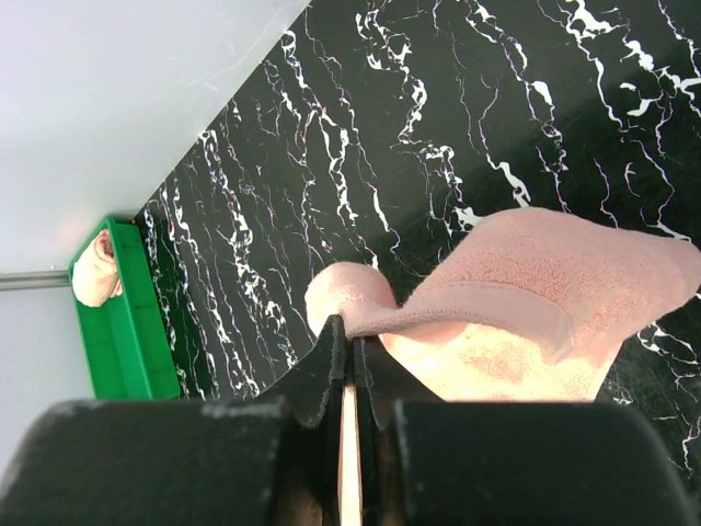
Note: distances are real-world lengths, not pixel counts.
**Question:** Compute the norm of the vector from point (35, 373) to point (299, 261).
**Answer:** 67.3 cm.

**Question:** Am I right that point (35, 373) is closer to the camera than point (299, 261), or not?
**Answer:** Nope.

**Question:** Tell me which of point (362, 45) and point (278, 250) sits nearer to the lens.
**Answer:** Point (362, 45).

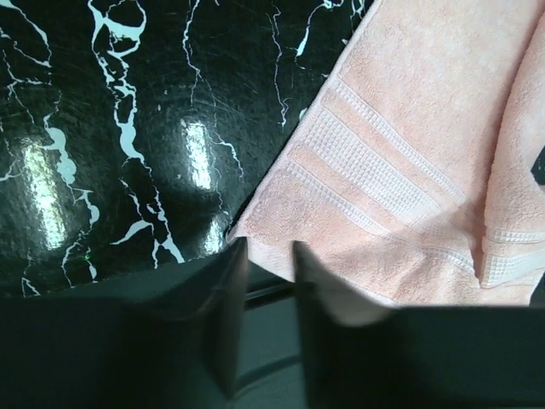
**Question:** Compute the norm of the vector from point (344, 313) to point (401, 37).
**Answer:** 22.9 cm.

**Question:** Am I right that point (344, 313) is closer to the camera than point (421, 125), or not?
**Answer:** Yep.

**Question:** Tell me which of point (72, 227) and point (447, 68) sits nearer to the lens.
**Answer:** Point (72, 227).

